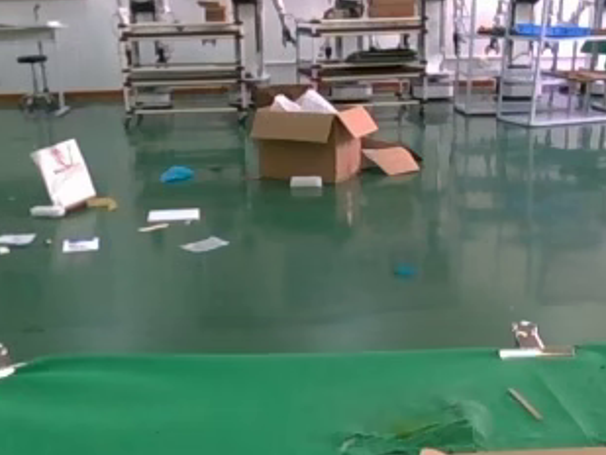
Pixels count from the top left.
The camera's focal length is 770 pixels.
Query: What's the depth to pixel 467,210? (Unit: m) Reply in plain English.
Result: The distance between the lens and pixel 467,210 is 3.717 meters.
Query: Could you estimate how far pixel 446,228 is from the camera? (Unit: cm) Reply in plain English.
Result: Pixel 446,228 has a depth from the camera of 346.8 centimeters.
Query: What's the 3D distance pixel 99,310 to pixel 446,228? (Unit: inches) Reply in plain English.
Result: In the real scene, pixel 99,310 and pixel 446,228 are separated by 62.5 inches, point to point.
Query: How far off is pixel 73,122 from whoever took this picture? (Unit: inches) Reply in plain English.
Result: Measured from the camera, pixel 73,122 is 221.0 inches away.
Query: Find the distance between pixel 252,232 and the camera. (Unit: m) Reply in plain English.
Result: From the lens, pixel 252,232 is about 3.461 meters away.
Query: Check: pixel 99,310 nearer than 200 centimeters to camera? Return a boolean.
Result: False
